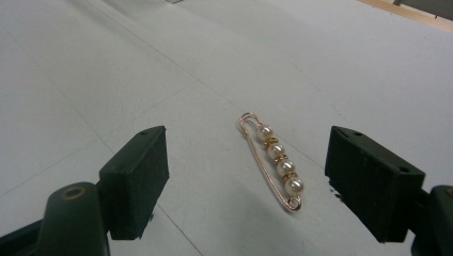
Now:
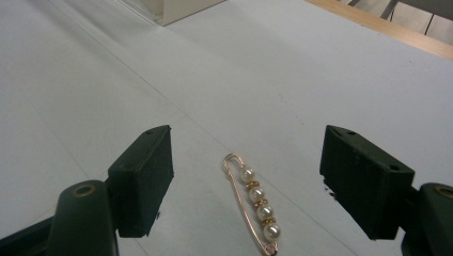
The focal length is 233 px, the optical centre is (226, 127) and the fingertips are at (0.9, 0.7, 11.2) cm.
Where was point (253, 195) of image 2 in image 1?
[272, 151]
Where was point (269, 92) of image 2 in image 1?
[283, 62]
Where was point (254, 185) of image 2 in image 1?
[273, 141]
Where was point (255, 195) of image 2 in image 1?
[275, 152]
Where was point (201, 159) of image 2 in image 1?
[215, 119]
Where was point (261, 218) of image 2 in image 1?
[282, 173]
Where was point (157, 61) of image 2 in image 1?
[167, 32]
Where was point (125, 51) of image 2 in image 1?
[134, 24]
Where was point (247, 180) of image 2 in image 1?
[265, 138]
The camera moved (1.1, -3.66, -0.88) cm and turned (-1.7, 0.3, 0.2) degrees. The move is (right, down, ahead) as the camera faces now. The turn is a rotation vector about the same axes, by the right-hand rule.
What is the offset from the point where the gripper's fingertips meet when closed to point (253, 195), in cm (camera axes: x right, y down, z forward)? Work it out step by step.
Same point in image 1: (272, 151)
Lens distortion: small
Corrected for the turn = (272, 151) rotated by (1.7, -0.3, -0.2) degrees = (271, 144)
Shift in y = 144 - 195 = -51 px
Pixels from centre = 144 - 127 = 17 px
Depth = (focal length · move down - pixels from centre · move ahead) / shift = (233 · (-3.66) - 17 · (-0.88)) / (-51) = (-852.78 - (-14.96)) / (-51) = -837.82 / (-51) = 16.4 cm
Right of the camera = (x - centre x) · depth / focal length = (253 - 226) · 16.4 / 233 = 1.9 cm
Down from the camera = (y - centre y) · depth / focal length = (195 - 127) · 16.4 / 233 = 4.8 cm
Offset = (right, down, depth) - fingertips = (1.9, 4.8, 16.4) - (0.9, 0.7, 11.2) = (1.0, 4.1, 5.2) cm
Is that point where the fingertips would close? no
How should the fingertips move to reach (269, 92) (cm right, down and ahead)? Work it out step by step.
Same point in image 1: (283, 62)
Lens distortion: small
Corrected for the turn = (283, 62) rotated by (1.7, -0.3, -0.2) degrees = (282, 54)
Shift in y = 54 - 92 = -38 px
Pixels from centre = 54 - 127 = -73 px
Depth = (focal length · move down - pixels from centre · move ahead) / shift = (233 · (-3.66) - (-73) · (-0.88)) / (-38) = (-852.78 - 64.24) / (-38) = -917.02 / (-38) = 24.1 cm
Right of the camera = (x - centre x) · depth / focal length = (269 - 226) · 24.1 / 233 = 4.4 cm
Down from the camera = (y - centre y) · depth / focal length = (92 - 127) · 24.1 / 233 = -3.6 cm
Offset = (right, down, depth) - fingertips = (4.4, -3.6, 24.1) - (0.9, 0.7, 11.2) = (3.5, -4.3, 12.9) cm
Is that point where the fingertips would close? no
